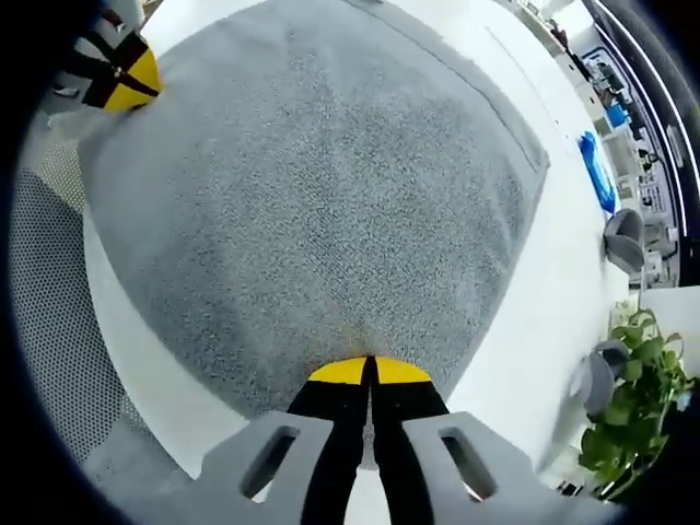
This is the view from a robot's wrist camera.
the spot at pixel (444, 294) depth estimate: 130 mm.
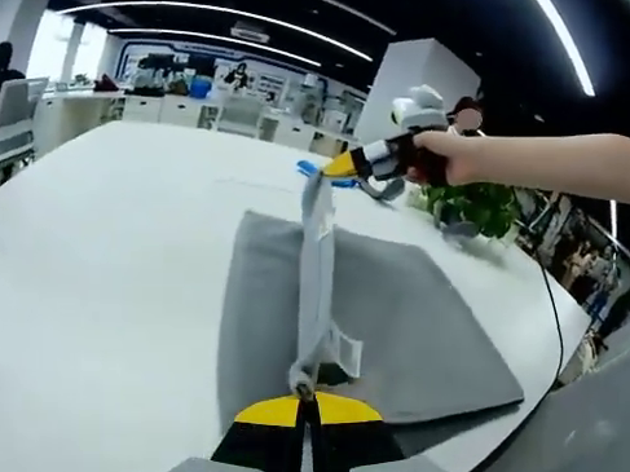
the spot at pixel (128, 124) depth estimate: 785 mm.
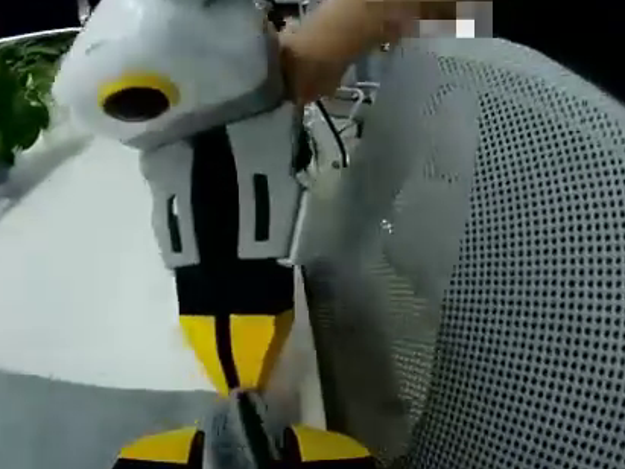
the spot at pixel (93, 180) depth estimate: 390 mm.
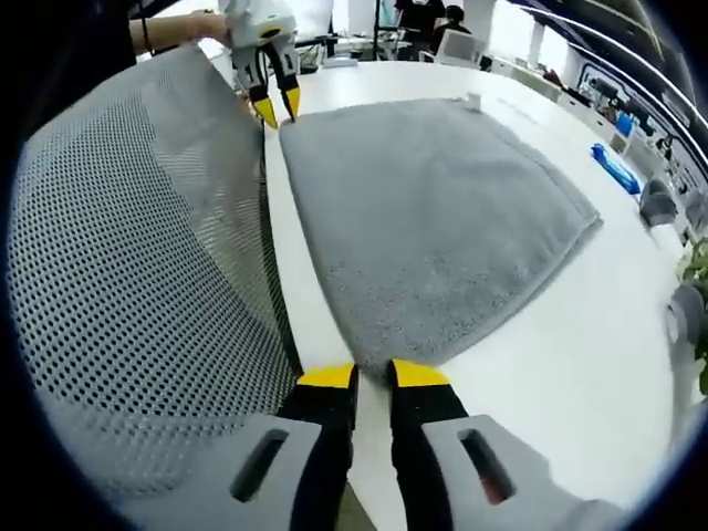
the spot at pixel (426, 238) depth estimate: 175 mm.
